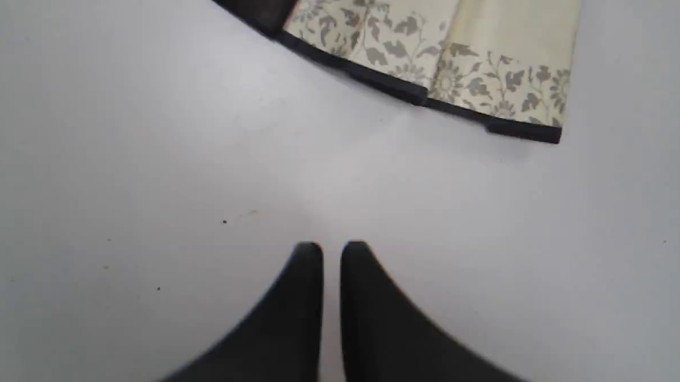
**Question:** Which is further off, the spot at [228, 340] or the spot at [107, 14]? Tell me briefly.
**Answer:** That would be the spot at [107, 14].

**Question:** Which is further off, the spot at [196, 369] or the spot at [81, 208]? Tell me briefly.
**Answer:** That would be the spot at [81, 208].

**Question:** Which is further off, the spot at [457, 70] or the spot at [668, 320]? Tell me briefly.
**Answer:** That would be the spot at [668, 320].

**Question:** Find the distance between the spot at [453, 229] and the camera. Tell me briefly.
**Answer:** About 22.2 cm.

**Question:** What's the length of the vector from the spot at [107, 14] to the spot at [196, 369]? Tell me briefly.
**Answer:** Roughly 17.1 cm in a straight line.

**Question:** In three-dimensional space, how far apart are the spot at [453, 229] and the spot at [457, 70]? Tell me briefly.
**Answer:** Looks like 6.7 cm.

